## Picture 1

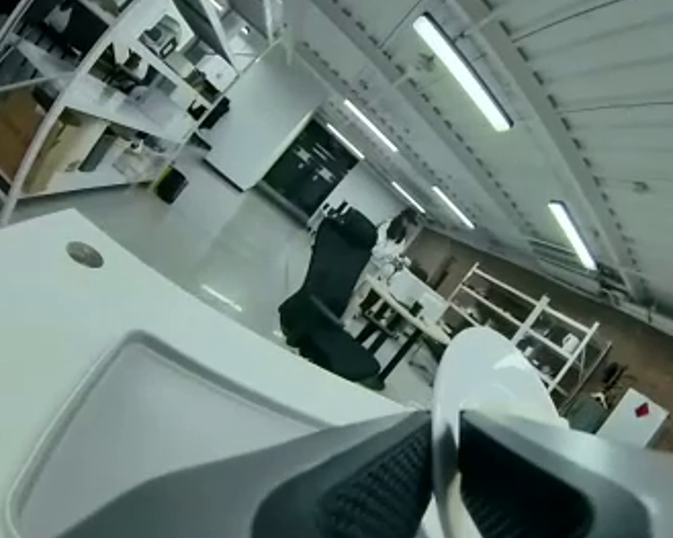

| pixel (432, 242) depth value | 4.29 m. |
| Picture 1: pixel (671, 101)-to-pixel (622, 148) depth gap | 0.54 m. |
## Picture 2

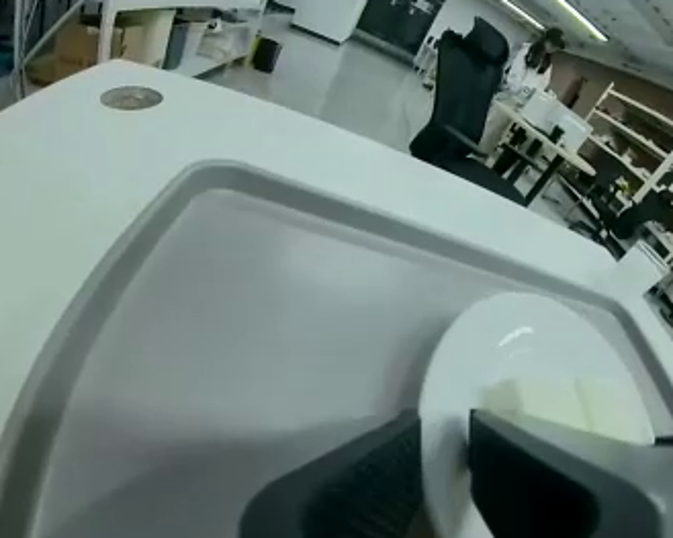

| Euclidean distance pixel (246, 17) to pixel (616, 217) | 3.56 m. |
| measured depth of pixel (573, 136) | 1.38 m. |
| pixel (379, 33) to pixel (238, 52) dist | 3.93 m. |
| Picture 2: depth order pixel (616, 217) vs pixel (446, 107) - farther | Pixel (616, 217). |
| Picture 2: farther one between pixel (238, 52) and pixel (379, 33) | Pixel (379, 33). |
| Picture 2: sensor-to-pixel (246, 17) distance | 1.96 m. |
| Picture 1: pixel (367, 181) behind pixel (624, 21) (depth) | 3.41 m. |
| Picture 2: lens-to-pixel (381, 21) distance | 4.58 m. |
